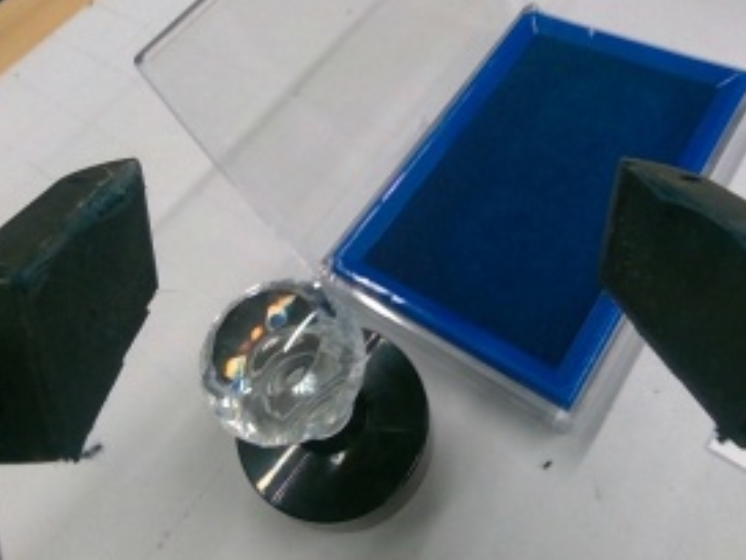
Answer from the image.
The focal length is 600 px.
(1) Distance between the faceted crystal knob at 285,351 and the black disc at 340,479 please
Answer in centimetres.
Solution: About 4.8 centimetres
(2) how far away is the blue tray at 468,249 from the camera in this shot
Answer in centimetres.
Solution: About 18.4 centimetres
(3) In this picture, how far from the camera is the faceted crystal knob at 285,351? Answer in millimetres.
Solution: About 119 millimetres
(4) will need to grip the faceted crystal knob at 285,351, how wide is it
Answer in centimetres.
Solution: About 3.2 centimetres
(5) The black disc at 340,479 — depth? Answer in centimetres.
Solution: About 14.7 centimetres
